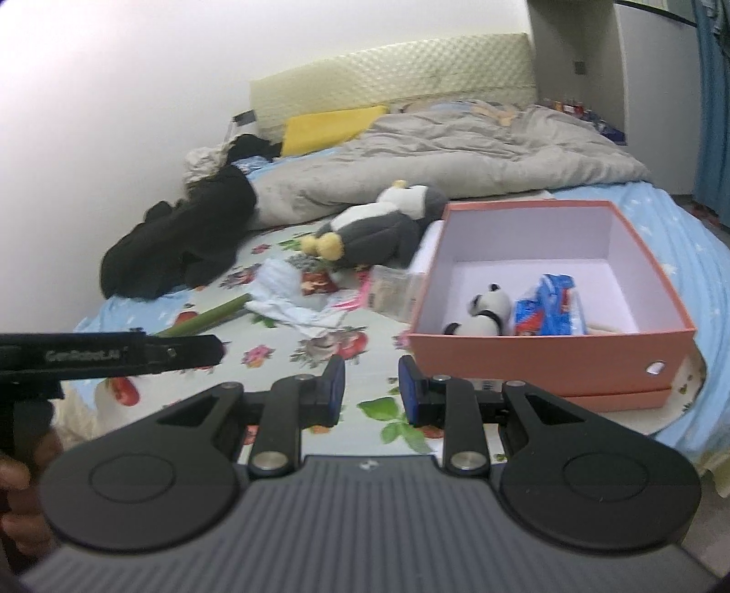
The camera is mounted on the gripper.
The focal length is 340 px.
**Camera-to-surface at 317,237 range, in millimeters? No need to be exact. Don't use digits.**
six hundred eighty-six millimetres

**Determine whether the surface at 112,205 is located at a distance greater than 2000 millimetres from the camera.**
no

**Tell me which of the surface at 273,134 and the surface at 573,340 sits nearer to the lens.**
the surface at 573,340

**Less than 3000 millimetres from the camera: is that where the surface at 551,99 is?**
yes

**What's the camera's distance to the packet at 545,306, in millimeters? No need to be exact. Don't use digits.**
three hundred eighty-three millimetres

**Where along the depth axis is the small panda at 484,313, counting from the camera, in millimeters? No need to be exact. Don't use digits.**
four hundred twenty-two millimetres

**Depth comparison between the surface at 461,70 and the box at 548,361: which is farther?**
the surface at 461,70

